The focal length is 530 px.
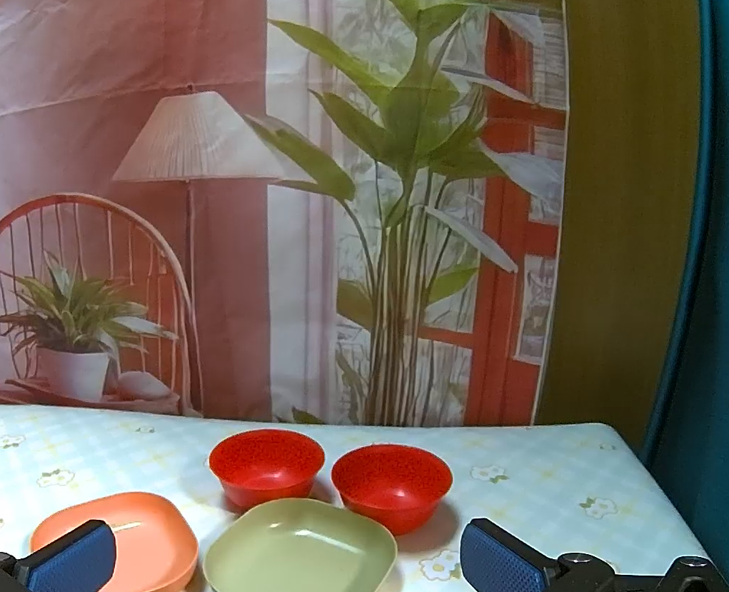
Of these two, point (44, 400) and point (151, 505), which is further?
point (44, 400)

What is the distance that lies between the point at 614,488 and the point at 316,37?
0.675 m

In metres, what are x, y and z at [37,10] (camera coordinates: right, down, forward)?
(-0.480, -0.486, 0.644)

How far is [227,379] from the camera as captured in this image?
2.585 feet

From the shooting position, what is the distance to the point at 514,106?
669 mm

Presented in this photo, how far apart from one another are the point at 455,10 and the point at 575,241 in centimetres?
35.1

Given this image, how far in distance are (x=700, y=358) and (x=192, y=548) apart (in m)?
0.714

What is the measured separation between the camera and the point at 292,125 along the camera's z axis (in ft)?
2.262

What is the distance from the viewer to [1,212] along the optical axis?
725mm

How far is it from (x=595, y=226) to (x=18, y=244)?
0.877m

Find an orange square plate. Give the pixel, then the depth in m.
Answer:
(149, 535), 0.440 m

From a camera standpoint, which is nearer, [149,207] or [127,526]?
[127,526]

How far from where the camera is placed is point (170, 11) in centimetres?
64.9

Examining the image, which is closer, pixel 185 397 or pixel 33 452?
pixel 33 452

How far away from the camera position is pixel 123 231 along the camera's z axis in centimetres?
73.1

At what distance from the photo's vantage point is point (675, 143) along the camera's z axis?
26.39 inches

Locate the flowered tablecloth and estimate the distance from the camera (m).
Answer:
[528,470], 0.609 m

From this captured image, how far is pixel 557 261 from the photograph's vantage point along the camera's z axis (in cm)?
71.9

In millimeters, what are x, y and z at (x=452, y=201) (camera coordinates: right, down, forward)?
(118, -129, 706)

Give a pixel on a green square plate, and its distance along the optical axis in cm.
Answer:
(303, 556), 43.9 cm
